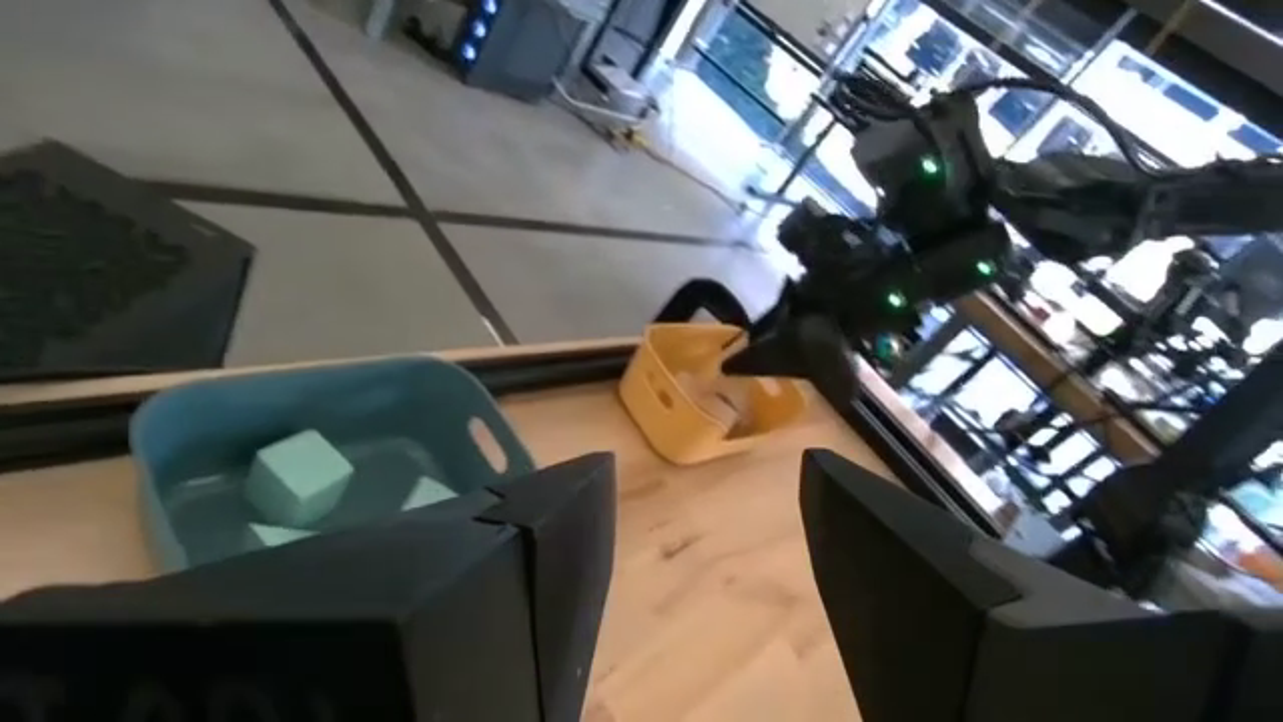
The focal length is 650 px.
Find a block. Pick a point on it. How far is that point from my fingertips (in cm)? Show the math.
Where the fingertips would meet: pixel (708, 481), depth ≈ 11.0 cm
Block: pixel (301, 472), depth ≈ 28.7 cm
Ahead = object depth - fingertip depth = 28.7 - 11.0 = 17.7 cm
Right of the fingertips ≈ -16.4 cm
Down from the fingertips ≈ 2.8 cm
Distance = √(ahead² + right² + down²) = √(17.7² + (-16.4)² + 2.8²) = 24.3 cm
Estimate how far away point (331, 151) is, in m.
2.120
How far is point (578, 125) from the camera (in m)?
3.636
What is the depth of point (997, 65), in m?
3.961
